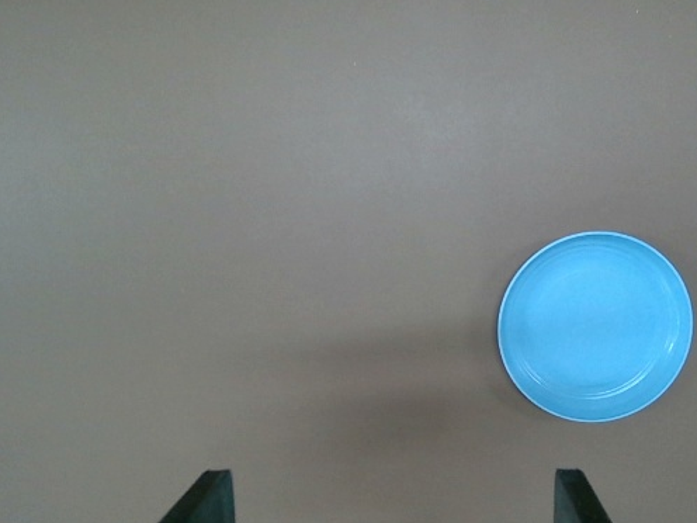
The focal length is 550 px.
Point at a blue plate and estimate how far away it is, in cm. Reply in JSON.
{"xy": [596, 319], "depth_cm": 56.8}
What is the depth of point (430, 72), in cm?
54.4
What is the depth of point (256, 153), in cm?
55.5
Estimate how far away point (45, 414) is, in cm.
59.0
